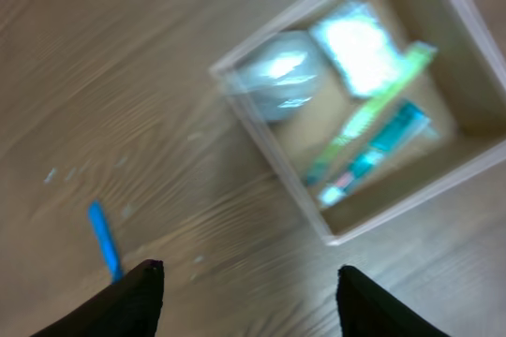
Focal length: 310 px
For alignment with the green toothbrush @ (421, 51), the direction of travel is right.
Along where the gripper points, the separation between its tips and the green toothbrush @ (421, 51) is 0.257 m.
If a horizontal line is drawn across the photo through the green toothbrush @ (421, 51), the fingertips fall below it.
